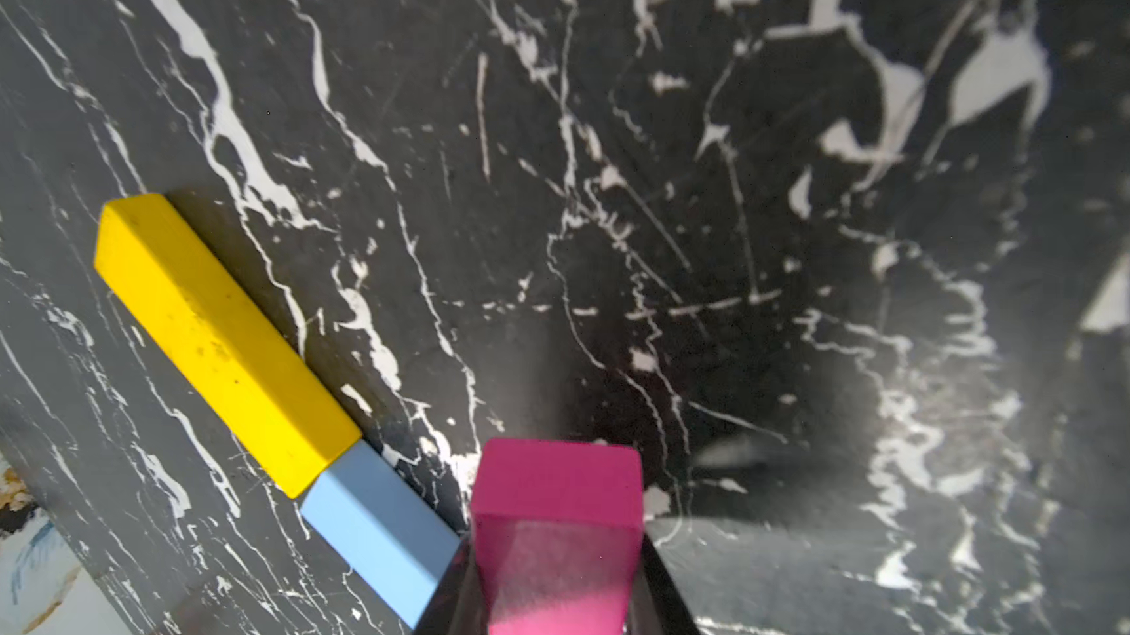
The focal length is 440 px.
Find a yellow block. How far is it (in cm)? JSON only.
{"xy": [158, 267], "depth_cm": 11.7}
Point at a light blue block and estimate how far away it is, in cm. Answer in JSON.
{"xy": [360, 508], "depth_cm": 12.2}
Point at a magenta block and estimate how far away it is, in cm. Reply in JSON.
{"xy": [556, 494], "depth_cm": 7.3}
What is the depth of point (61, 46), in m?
0.121
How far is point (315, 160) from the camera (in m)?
0.102
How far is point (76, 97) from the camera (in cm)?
12.7
